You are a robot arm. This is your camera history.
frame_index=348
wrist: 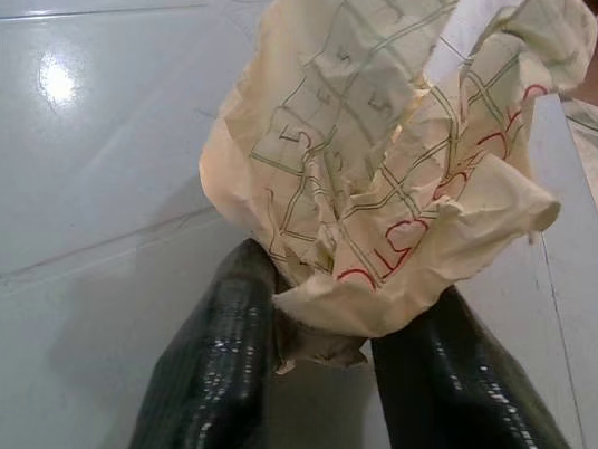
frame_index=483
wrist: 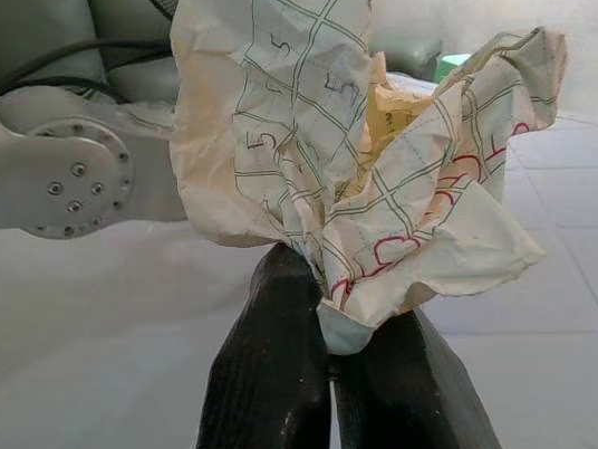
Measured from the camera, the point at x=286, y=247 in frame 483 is 8.9cm away.
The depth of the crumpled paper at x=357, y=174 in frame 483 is 8.9cm.
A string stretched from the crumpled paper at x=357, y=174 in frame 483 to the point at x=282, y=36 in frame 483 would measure 3.3cm.
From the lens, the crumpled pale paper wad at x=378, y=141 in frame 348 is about 9.1cm away.
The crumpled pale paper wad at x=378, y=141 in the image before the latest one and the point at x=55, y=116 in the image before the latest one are 8.6cm apart.
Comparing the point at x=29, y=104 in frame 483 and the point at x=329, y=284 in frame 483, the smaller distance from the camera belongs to the point at x=329, y=284 in frame 483.
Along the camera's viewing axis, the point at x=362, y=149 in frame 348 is 9.2cm out.
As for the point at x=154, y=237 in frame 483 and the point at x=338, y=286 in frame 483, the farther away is the point at x=154, y=237 in frame 483.
